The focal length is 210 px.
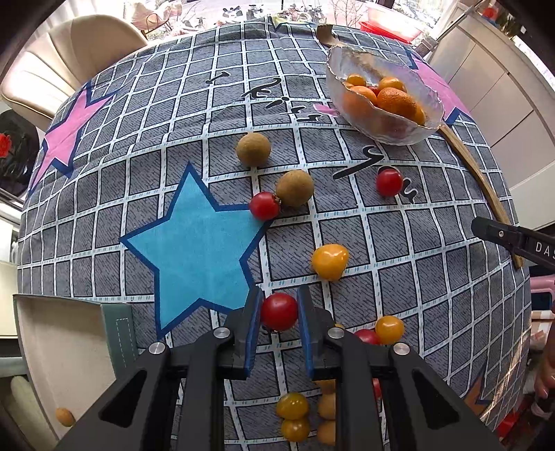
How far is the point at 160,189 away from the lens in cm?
15.8

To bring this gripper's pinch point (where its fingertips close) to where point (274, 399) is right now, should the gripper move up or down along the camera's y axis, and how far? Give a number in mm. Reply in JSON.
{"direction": "down", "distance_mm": 84}

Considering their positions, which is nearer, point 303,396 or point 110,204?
point 303,396

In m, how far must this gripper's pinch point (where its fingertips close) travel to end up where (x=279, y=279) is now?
0.015

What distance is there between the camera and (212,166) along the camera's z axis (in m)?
0.164

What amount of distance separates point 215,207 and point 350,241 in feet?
0.339

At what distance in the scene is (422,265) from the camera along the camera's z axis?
0.497 ft

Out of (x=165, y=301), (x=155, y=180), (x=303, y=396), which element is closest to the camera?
(x=303, y=396)

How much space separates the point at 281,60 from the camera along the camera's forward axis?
0.204 meters

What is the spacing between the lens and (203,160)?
16.5cm

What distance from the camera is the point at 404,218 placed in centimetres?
15.8

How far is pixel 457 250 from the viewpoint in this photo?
0.153m

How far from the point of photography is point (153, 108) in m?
0.182

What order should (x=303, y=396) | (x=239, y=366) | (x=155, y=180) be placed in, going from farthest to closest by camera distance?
(x=155, y=180) > (x=303, y=396) > (x=239, y=366)

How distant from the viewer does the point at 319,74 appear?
0.196 meters

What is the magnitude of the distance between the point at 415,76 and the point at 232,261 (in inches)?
10.79

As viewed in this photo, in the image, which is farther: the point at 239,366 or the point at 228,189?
the point at 228,189

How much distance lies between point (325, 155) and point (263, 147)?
0.179ft

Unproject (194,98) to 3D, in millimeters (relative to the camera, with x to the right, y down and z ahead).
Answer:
(-93, -151, 185)

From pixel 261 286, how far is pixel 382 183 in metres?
0.122

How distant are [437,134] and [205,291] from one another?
0.991 ft

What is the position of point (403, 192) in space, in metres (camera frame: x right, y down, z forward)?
(0.112, -0.040, 0.167)

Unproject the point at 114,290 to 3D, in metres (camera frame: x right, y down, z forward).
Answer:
(-0.137, 0.045, 0.135)

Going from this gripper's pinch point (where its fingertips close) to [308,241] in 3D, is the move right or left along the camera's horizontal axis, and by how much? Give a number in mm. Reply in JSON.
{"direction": "right", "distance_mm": 21}

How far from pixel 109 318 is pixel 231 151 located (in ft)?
0.527

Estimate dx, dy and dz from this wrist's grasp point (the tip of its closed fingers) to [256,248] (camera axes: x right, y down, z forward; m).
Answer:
(-0.015, -0.027, 0.019)

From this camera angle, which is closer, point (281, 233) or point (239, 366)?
point (239, 366)
